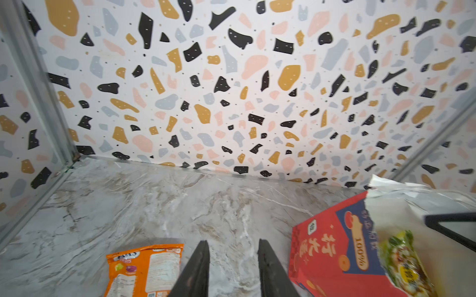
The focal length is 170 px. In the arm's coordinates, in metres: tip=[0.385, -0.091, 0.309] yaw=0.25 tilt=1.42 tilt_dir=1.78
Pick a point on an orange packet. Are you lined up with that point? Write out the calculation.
Orange packet: pixel (144, 270)
Where the gripper would land if lowered straight down: below the image
Error right in the image ≈ -0.098 m
Error up in the image ≈ 0.088 m
Image right, in the arm's axes = (cos(yaw), sin(yaw)) = (cos(0.25), sin(0.25)) = (0.969, 0.247)
Image up, in the arm's axes = (-sin(yaw), cos(yaw)) = (-0.247, 0.969)
Move = error right * image right + error up * image up = -0.098 * (0.969, 0.247) + 0.088 * (-0.247, 0.969) = (-0.117, 0.061) m
Goal = tip + move = (0.385, -0.091) + (-0.117, 0.061) = (0.268, -0.030) m
Length of the move = sqrt((-0.117)^2 + 0.061^2) = 0.132 m
Lined up (within 0.02 m)? 0.132 >= 0.02, so no
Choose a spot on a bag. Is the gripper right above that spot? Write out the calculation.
Bag: pixel (332, 247)
Where the gripper would land if lowered straight down: below the image
Error right in the image ≈ 0.211 m
Error up in the image ≈ 0.100 m
Image right, in the arm's axes = (cos(yaw), sin(yaw)) = (cos(0.25), sin(0.25)) = (0.969, 0.247)
Image up, in the arm's axes = (-sin(yaw), cos(yaw)) = (-0.247, 0.969)
Move = error right * image right + error up * image up = 0.211 * (0.969, 0.247) + 0.100 * (-0.247, 0.969) = (0.180, 0.149) m
Goal = tip + move = (0.385, -0.091) + (0.180, 0.149) = (0.565, 0.058) m
Length of the move = sqrt(0.180^2 + 0.149^2) = 0.234 m
Lined up (within 0.02 m)? 0.234 >= 0.02, so no
